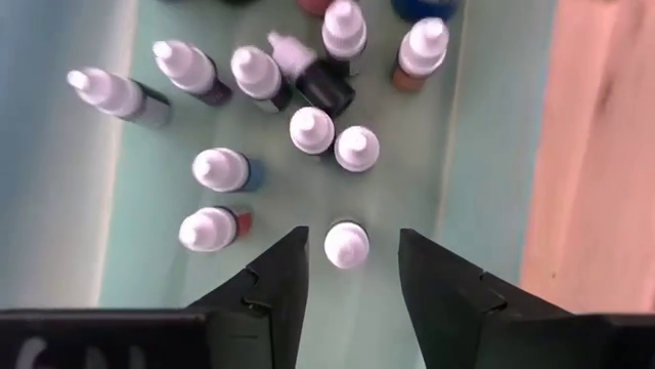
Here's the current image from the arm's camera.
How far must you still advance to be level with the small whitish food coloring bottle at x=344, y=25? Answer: Estimated 4.0cm.
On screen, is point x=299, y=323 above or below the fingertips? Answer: Point x=299, y=323 appears below the fingertips in the camera image.
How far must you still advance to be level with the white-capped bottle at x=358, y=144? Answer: Estimated 2.0cm.
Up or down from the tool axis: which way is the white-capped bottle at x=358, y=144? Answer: It's up.
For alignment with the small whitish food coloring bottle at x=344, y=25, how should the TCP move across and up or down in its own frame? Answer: Shift 0.5cm left and 7.0cm up.
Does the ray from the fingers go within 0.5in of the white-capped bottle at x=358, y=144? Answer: No
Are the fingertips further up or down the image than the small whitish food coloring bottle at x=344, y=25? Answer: In the image, the fingertips appear further down.
